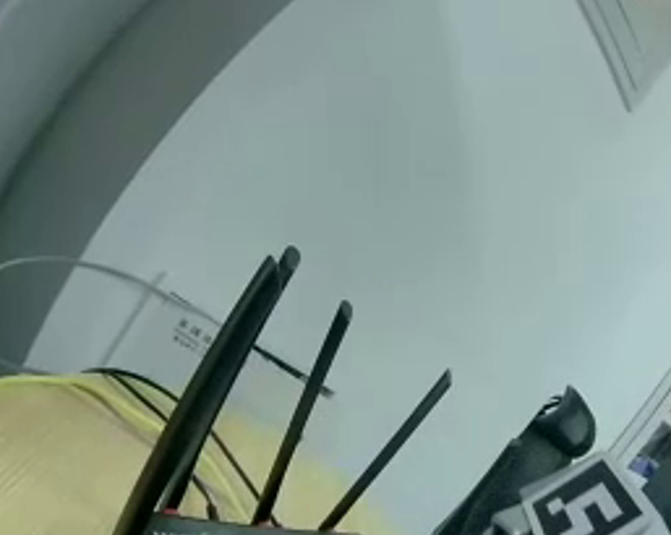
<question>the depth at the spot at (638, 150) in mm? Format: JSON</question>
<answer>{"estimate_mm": 731}</answer>
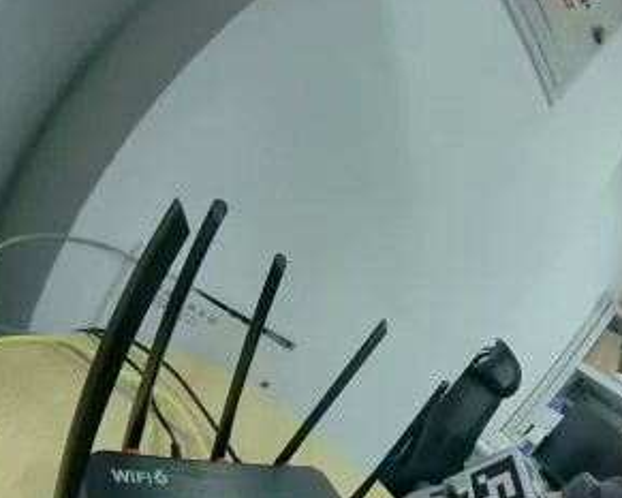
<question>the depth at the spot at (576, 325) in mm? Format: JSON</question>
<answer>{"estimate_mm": 1425}</answer>
